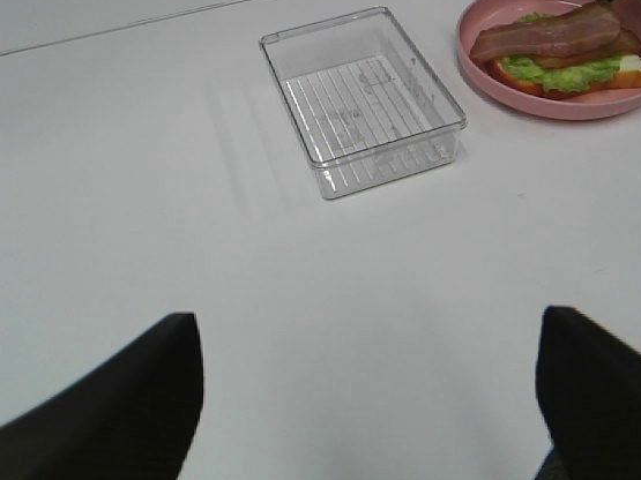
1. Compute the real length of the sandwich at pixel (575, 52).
15.3cm
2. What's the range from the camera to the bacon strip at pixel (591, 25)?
53.3cm
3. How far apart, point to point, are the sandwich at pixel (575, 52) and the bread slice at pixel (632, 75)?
5.4cm
